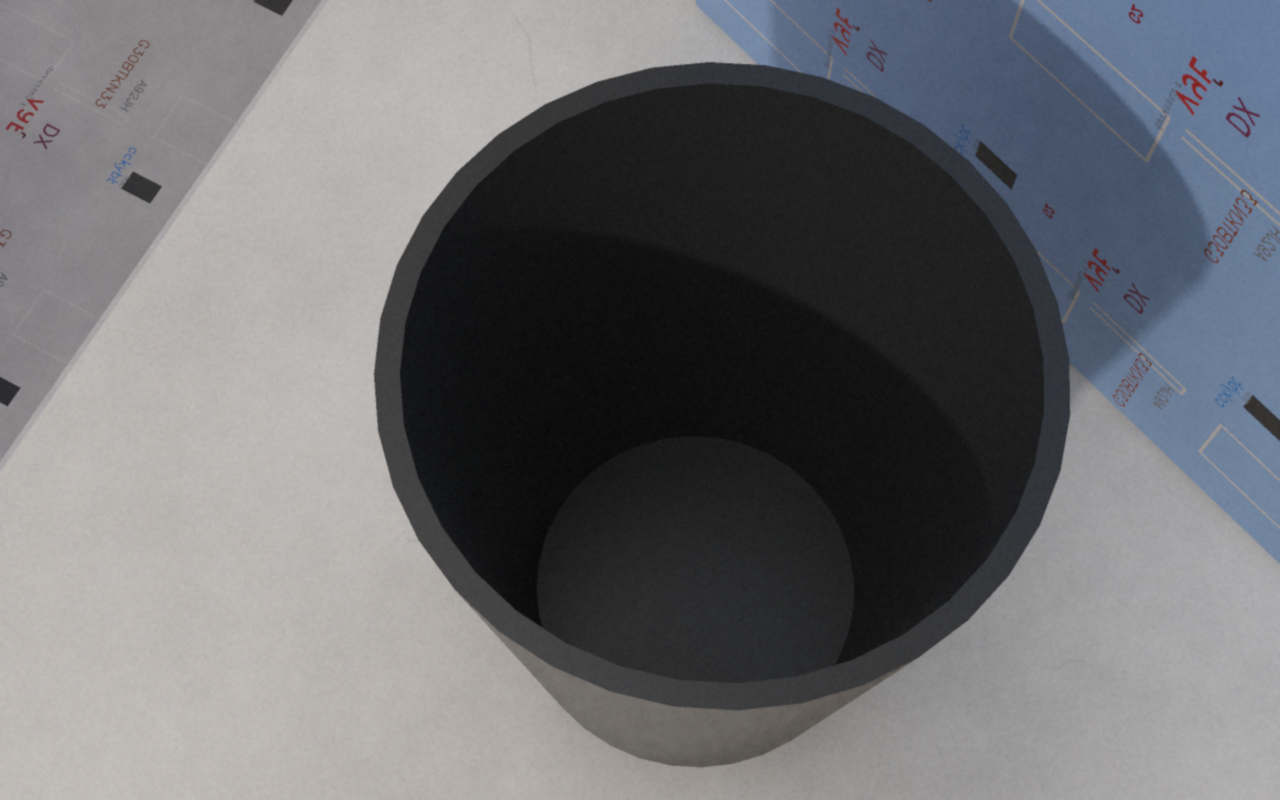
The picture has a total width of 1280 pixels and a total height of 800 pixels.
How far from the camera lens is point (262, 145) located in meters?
0.353

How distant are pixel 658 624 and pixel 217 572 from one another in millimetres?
71

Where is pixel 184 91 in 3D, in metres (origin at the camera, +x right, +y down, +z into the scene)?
(-0.316, -0.214, 1.403)

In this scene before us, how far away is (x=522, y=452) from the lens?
29.8 cm

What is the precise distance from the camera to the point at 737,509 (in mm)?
326

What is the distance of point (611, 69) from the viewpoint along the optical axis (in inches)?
14.13

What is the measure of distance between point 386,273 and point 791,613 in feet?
0.296

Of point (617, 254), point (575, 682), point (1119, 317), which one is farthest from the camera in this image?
point (1119, 317)

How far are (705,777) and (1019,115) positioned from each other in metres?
0.111

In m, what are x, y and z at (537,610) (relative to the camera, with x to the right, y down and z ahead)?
(-0.016, 0.033, 0.318)

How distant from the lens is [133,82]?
1.406 m

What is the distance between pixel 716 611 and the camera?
320 millimetres

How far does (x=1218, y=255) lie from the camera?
11.00 inches

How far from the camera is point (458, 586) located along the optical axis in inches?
8.83

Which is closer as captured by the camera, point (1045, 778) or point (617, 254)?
point (617, 254)

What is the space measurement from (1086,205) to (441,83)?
0.393 ft

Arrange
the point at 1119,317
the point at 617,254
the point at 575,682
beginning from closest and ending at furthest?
the point at 575,682, the point at 617,254, the point at 1119,317

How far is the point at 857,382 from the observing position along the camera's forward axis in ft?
0.962

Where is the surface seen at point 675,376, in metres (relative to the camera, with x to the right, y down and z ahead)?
(0.005, -0.004, 0.312)

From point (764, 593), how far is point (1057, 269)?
69mm

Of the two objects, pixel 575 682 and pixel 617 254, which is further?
pixel 617 254

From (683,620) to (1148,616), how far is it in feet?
0.245

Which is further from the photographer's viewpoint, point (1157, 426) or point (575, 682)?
point (1157, 426)
